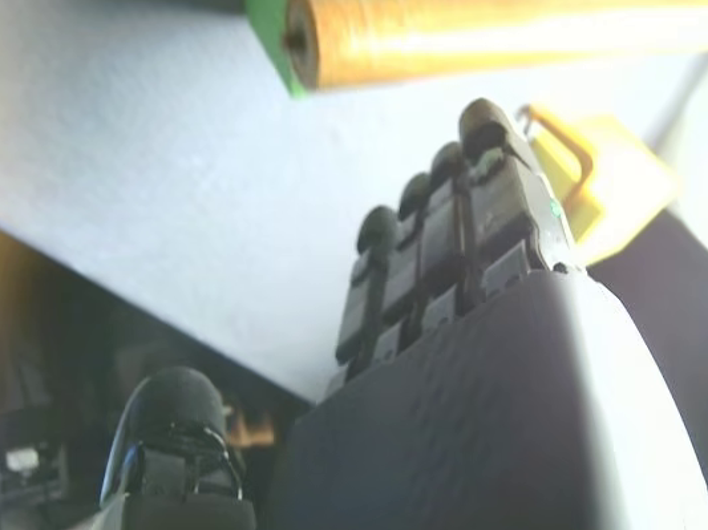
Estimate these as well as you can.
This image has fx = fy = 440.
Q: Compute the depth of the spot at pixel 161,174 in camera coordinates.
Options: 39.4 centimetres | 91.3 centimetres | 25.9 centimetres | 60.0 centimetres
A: 25.9 centimetres
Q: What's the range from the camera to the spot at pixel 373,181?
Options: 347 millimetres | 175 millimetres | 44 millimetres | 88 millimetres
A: 347 millimetres
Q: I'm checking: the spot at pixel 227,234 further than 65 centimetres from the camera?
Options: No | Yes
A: No
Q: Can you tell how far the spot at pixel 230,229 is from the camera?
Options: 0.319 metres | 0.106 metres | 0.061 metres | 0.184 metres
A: 0.319 metres
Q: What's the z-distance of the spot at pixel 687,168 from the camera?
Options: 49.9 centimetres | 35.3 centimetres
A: 49.9 centimetres
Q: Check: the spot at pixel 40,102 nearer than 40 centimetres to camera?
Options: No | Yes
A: Yes
